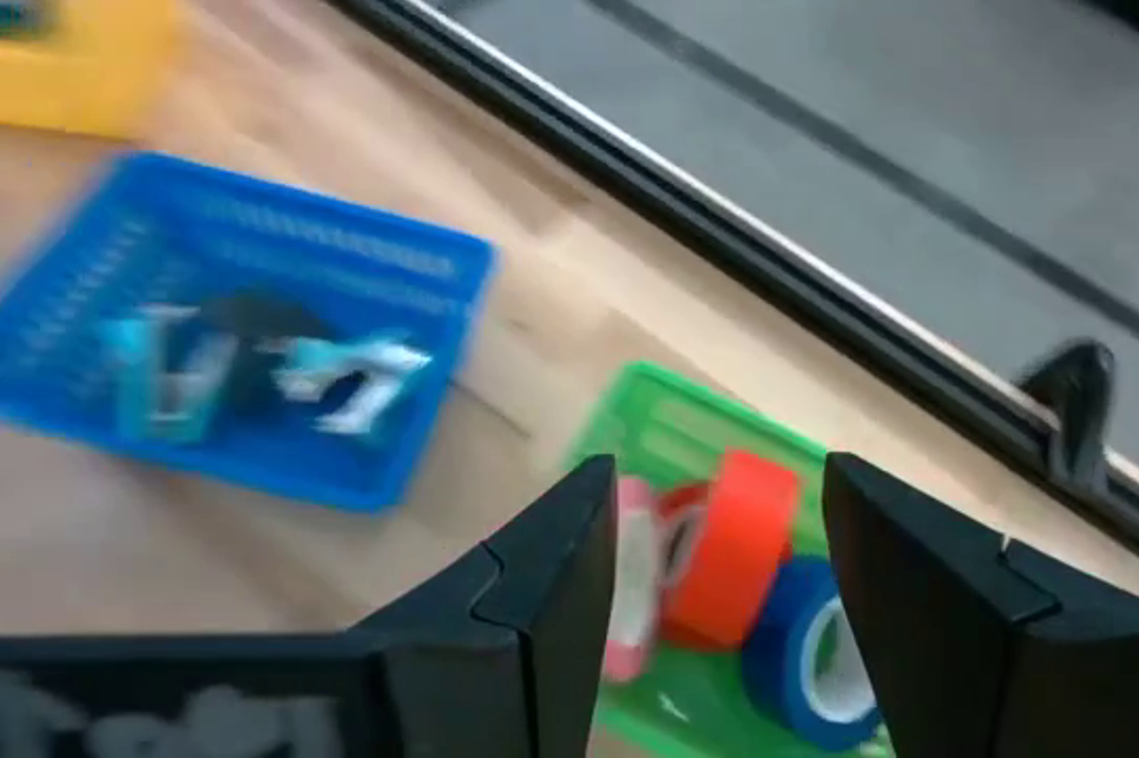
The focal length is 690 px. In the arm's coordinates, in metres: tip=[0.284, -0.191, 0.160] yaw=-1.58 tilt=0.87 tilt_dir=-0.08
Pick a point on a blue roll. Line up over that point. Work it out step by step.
Blue roll: at (812, 645)
Going straight down, the gripper lands at: (662, 630)
Offset right in the image ≈ 0.049 m
Offset up in the image ≈ -0.006 m
Image right, in the arm's axes = (cos(yaw), sin(yaw)) = (cos(-1.58), sin(-1.58)) = (-0.009, -1.000)
Image up, in the arm's axes = (-sin(yaw), cos(yaw)) = (1.000, -0.009)
Move = offset right · image right + offset up · image up = 0.049 · (-0.009, -1.000) + (-0.006) · (1.000, -0.009) = (-0.006, -0.049) m
Goal = tip + move = (0.284, -0.191) + (-0.006, -0.049) = (0.278, -0.240) m
Length of the move = √((-0.006)² + (-0.049)²) = 0.049 m
Lined up before the move (within 0.02 m)? 0.049 ≥ 0.02, so no
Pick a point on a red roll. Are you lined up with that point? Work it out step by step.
Red roll: at (736, 550)
Going straight down, the gripper lands at: (662, 630)
Offset right in the image ≈ 0.019 m
Offset up in the image ≈ 0.017 m
Image right, in the arm's axes = (cos(yaw), sin(yaw)) = (cos(-1.58), sin(-1.58)) = (-0.009, -1.000)
Image up, in the arm's axes = (-sin(yaw), cos(yaw)) = (1.000, -0.009)
Move = offset right · image right + offset up · image up = 0.019 · (-0.009, -1.000) + 0.017 · (1.000, -0.009) = (0.017, -0.019) m
Goal = tip + move = (0.284, -0.191) + (0.017, -0.019) = (0.301, -0.210) m
Length of the move = √(0.017² + (-0.019)²) = 0.025 m
Lined up (within 0.02 m)? 0.025 ≥ 0.02, so no
